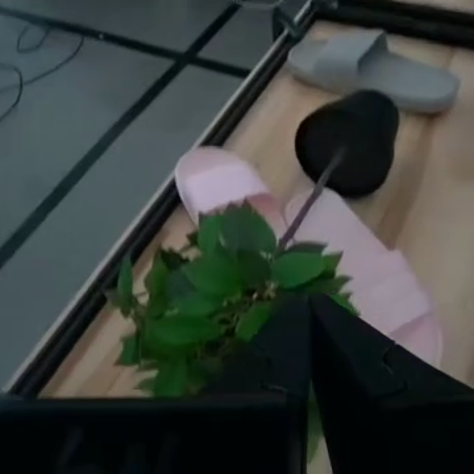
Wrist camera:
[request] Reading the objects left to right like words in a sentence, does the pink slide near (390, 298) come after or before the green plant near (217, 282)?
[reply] After
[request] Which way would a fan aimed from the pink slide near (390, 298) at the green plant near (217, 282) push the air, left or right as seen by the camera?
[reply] Left
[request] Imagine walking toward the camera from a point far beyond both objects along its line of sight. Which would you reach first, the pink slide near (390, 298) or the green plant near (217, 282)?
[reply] The pink slide
